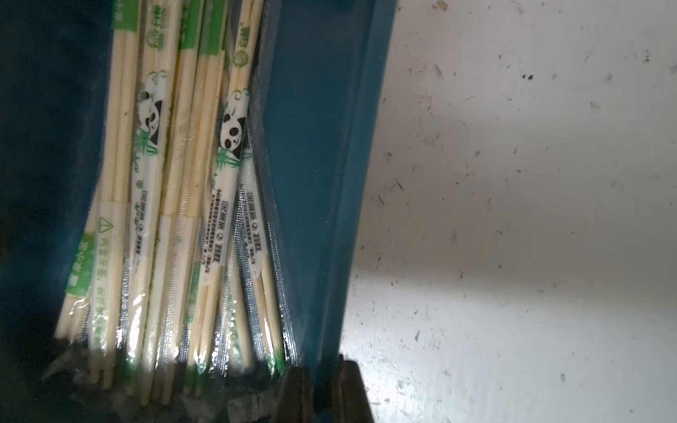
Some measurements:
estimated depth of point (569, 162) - 18.0 cm
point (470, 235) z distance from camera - 17.9 cm
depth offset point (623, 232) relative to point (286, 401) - 9.8 cm
